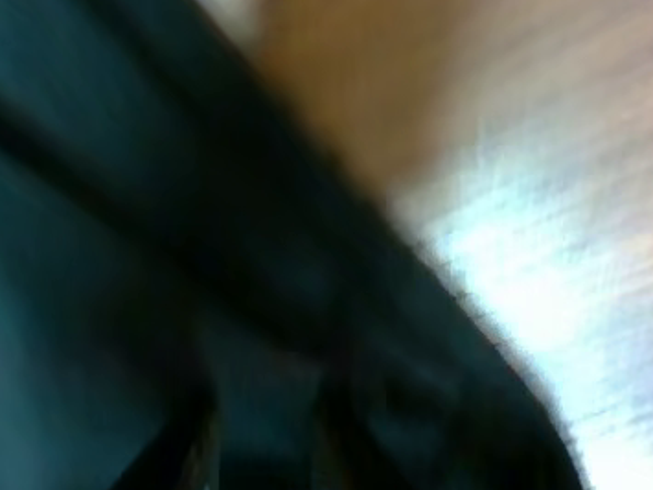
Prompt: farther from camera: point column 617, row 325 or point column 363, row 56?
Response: Point column 617, row 325

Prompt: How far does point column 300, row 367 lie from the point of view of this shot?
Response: 9.0 centimeters

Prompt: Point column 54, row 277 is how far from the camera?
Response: 7.9 centimeters

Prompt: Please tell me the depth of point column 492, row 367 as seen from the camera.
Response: 9.5 centimeters

